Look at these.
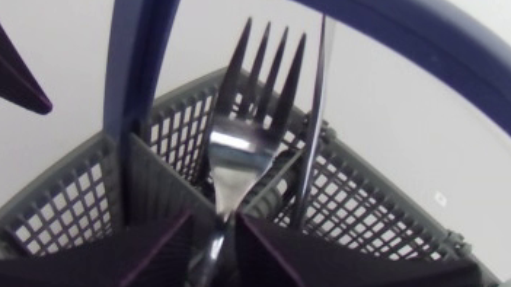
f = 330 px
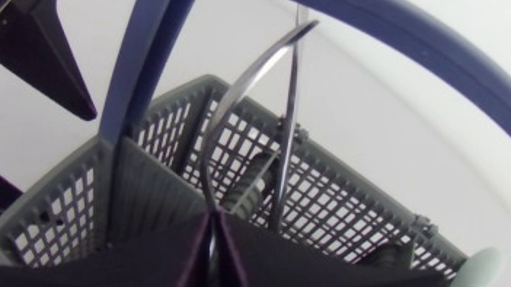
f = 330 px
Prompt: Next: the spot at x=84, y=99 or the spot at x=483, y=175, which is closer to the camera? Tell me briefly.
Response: Going with the spot at x=84, y=99.

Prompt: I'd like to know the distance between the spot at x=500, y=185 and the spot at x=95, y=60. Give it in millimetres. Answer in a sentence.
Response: My estimate is 725mm.

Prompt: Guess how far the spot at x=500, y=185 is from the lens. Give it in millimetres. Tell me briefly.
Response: Close to 528mm.

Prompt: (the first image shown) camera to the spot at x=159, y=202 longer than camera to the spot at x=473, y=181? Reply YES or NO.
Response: NO

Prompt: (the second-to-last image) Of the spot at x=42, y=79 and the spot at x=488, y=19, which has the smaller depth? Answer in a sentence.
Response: The spot at x=42, y=79 is closer to the camera.

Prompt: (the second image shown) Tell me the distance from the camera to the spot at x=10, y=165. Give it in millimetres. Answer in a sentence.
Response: It's 212mm away.

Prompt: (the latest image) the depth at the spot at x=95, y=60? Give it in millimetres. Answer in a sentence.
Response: I'd estimate 336mm.

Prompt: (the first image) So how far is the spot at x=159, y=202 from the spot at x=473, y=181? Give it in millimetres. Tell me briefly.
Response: roughly 424mm

